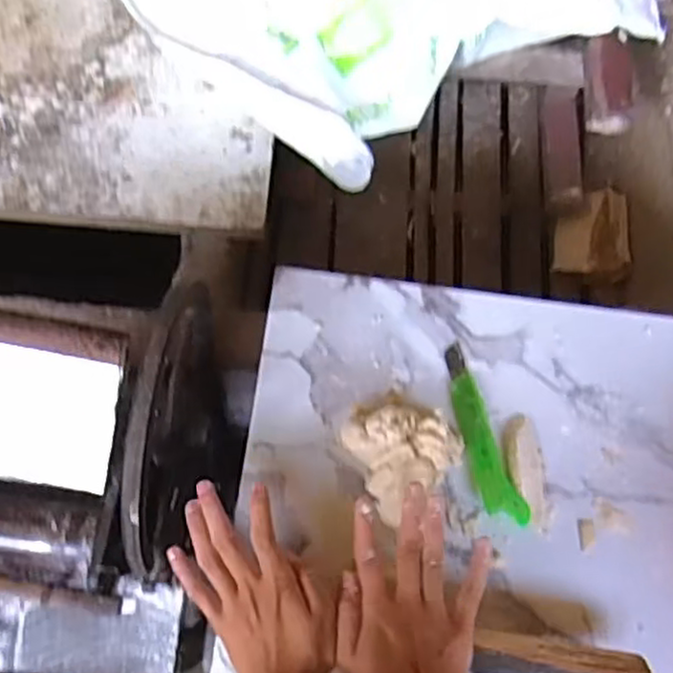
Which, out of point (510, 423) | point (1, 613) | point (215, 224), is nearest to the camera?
point (510, 423)

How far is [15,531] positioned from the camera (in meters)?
0.56

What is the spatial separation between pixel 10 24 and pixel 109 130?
0.23 meters

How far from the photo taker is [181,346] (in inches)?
23.62

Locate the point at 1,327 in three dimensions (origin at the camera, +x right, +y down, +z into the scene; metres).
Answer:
(-0.264, -0.003, 0.557)

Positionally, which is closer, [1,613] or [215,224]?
[1,613]

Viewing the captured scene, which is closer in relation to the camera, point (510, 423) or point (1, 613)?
point (510, 423)

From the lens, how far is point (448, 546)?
596mm

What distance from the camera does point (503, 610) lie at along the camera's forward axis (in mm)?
571

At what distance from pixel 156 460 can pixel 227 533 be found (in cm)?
10.4

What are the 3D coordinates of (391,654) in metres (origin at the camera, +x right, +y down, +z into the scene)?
(0.040, 0.235, 0.489)

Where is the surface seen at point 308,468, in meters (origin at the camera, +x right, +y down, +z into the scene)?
(-0.026, 0.121, 0.616)

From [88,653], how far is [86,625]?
0.03 m

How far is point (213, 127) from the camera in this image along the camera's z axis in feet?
3.30

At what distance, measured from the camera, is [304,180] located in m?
1.14

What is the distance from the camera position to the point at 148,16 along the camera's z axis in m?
0.95

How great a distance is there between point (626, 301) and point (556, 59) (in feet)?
1.21

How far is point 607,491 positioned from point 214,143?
0.68 metres

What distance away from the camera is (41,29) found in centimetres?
106.1

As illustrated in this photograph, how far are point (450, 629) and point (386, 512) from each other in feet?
0.39

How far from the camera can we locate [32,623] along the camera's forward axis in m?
0.75

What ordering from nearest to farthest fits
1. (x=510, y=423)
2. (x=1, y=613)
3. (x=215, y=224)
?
(x=510, y=423)
(x=1, y=613)
(x=215, y=224)
